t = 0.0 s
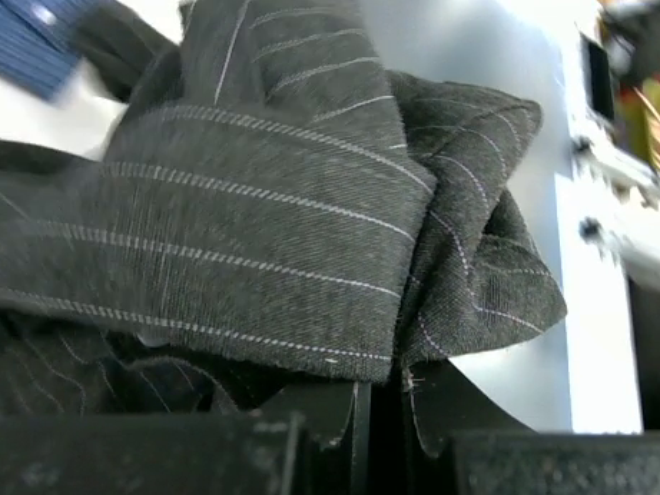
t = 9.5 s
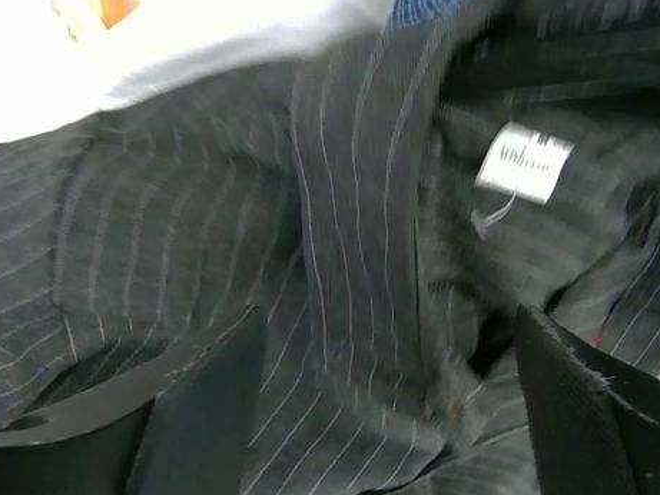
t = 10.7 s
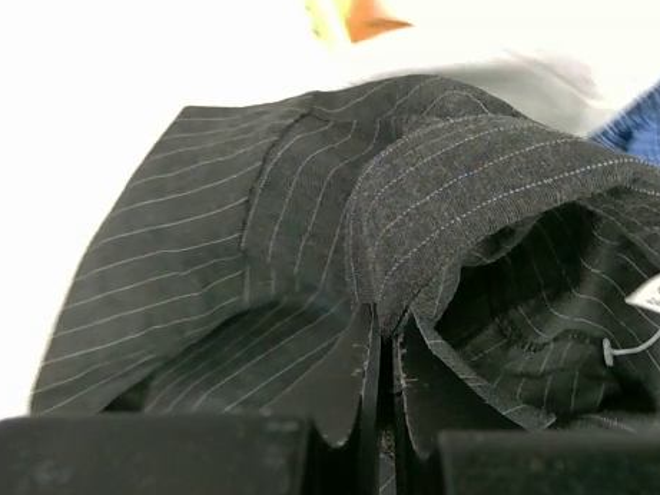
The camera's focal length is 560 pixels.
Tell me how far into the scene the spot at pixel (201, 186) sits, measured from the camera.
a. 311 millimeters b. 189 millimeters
a. 311 millimeters
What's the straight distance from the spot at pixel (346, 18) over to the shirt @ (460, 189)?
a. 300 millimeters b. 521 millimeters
a. 300 millimeters
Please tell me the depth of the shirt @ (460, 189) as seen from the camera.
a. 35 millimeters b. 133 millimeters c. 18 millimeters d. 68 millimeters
b. 133 millimeters
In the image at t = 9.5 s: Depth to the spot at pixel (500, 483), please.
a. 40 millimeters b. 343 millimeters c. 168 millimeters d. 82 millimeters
b. 343 millimeters
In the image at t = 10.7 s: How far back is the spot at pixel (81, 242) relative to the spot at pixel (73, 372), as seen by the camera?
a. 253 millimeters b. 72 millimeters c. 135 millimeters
b. 72 millimeters
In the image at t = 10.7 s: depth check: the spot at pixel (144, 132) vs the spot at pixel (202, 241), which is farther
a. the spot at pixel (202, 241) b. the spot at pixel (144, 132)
b. the spot at pixel (144, 132)
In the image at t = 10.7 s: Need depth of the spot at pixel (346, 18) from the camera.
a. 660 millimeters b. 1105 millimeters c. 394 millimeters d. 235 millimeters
c. 394 millimeters
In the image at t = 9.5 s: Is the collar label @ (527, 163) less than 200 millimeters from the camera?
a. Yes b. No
a. Yes
